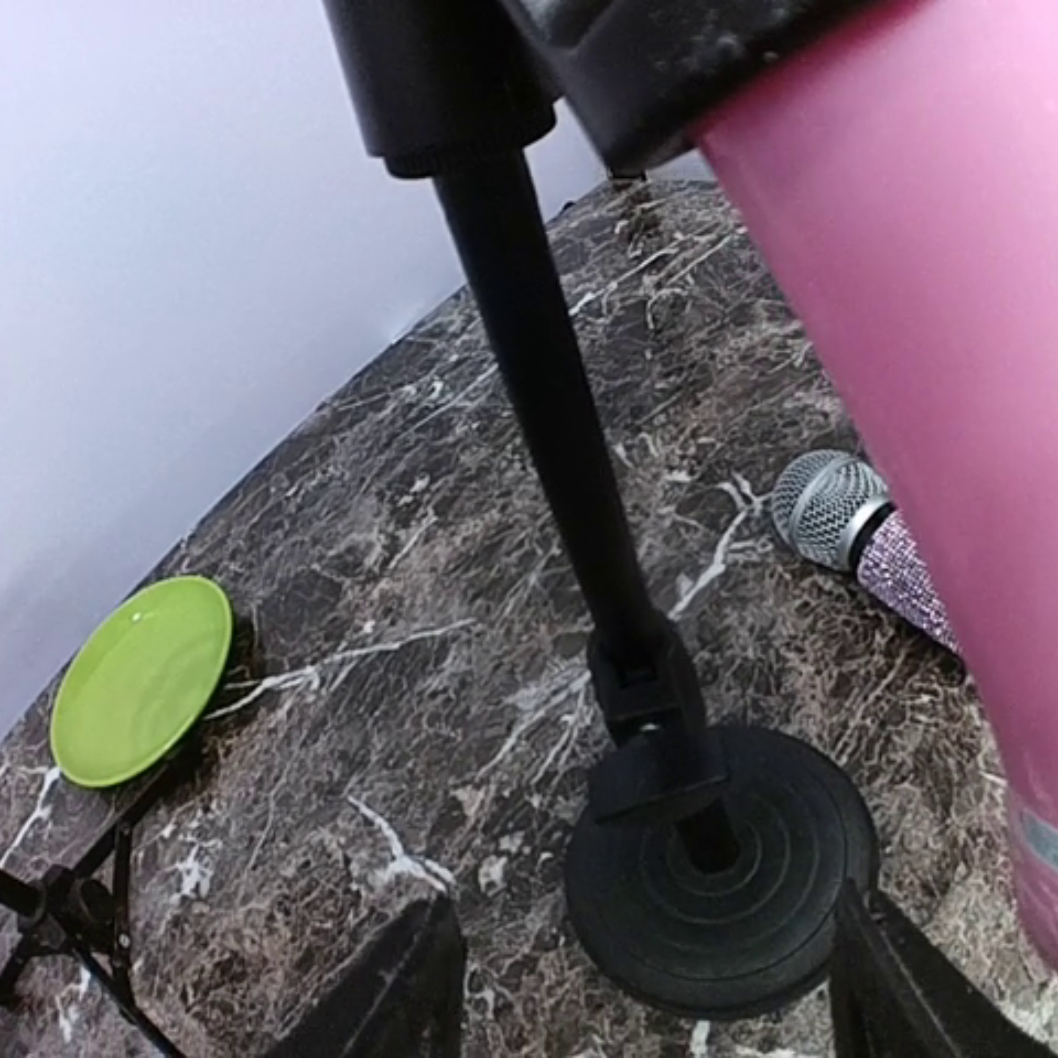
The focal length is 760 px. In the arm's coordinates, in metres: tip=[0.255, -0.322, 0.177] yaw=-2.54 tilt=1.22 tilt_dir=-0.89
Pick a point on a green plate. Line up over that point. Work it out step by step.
Green plate: at (146, 673)
Going straight down, the gripper lands at: (758, 1050)
Offset right in the image ~ -0.345 m
Offset up in the image ~ 0.192 m
Image right, in the arm's axes = (cos(yaw), sin(yaw)) = (cos(-2.54), sin(-2.54)) = (-0.824, -0.566)
Image up, in the arm's axes = (-sin(yaw), cos(yaw)) = (0.566, -0.824)
Move = offset right * image right + offset up * image up = -0.345 * (-0.824, -0.566) + 0.192 * (0.566, -0.824) = (0.393, 0.037) m
Goal = tip + move = (0.255, -0.322) + (0.393, 0.037) = (0.648, -0.285) m
Distance to move = sqrt(0.393**2 + 0.037**2) = 0.395 m
Lined up already (within 0.02 m)? 0.395 >= 0.02, so no
